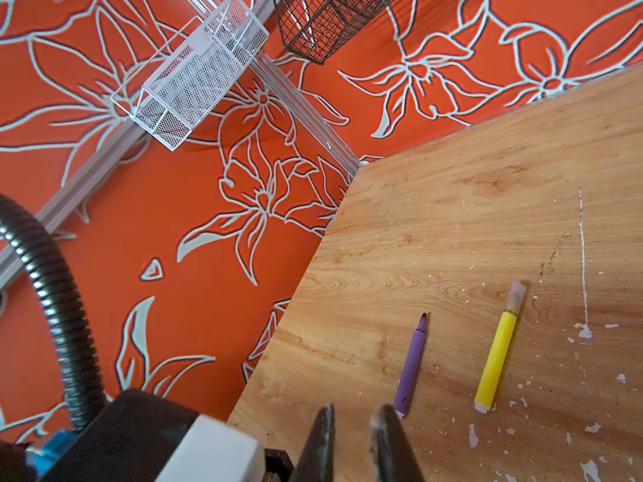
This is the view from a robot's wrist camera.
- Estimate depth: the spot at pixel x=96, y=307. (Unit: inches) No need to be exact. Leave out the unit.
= 23
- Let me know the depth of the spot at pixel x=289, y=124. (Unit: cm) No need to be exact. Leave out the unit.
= 82
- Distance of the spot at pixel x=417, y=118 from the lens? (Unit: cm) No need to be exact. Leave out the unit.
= 68
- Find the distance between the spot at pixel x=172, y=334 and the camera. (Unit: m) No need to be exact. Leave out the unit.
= 0.65
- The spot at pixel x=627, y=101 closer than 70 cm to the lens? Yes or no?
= yes
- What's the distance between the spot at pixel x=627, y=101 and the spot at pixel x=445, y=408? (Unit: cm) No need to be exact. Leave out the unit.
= 42
